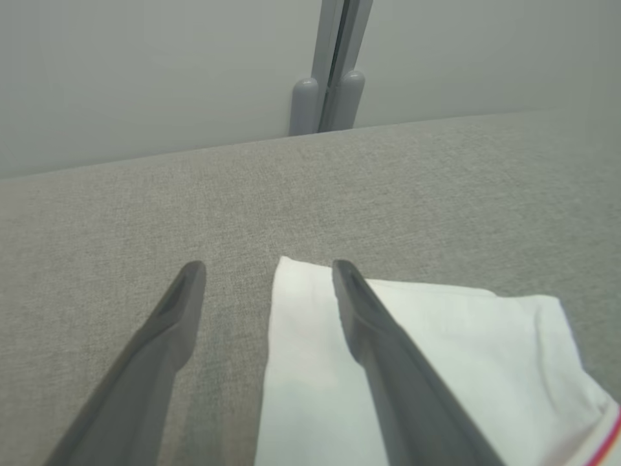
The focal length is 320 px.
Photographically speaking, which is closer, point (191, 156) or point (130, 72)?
point (191, 156)

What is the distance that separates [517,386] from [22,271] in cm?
22.0

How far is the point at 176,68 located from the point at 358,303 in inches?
17.24

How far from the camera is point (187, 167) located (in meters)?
0.20

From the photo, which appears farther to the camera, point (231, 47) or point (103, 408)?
point (231, 47)

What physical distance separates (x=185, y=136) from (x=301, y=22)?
0.23 meters

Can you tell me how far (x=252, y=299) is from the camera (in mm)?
141

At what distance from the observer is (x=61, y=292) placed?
12.9 centimetres

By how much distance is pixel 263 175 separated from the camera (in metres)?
0.19

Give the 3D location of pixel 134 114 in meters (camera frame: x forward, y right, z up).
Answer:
(0.432, -0.249, 0.170)

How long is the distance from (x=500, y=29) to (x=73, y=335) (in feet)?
2.12

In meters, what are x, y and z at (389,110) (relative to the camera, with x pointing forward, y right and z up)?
(0.579, 0.135, 0.213)

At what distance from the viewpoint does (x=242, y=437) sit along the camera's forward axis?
0.11m

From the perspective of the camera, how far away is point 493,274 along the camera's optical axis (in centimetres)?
16.8

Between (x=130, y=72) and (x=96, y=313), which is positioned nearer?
(x=96, y=313)

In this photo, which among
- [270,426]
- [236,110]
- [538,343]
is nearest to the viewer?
[270,426]

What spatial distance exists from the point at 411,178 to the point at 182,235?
0.14 meters

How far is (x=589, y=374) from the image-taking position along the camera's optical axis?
0.467 feet

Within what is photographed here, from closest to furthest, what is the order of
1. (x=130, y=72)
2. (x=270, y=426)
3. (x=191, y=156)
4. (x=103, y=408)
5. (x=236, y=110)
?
(x=103, y=408) < (x=270, y=426) < (x=191, y=156) < (x=130, y=72) < (x=236, y=110)

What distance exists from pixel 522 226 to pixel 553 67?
0.59 meters

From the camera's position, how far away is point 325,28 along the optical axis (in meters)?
0.43

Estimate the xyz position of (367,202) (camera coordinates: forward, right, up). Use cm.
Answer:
(18.8, 3.2, 1.7)

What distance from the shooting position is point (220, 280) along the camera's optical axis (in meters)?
0.14
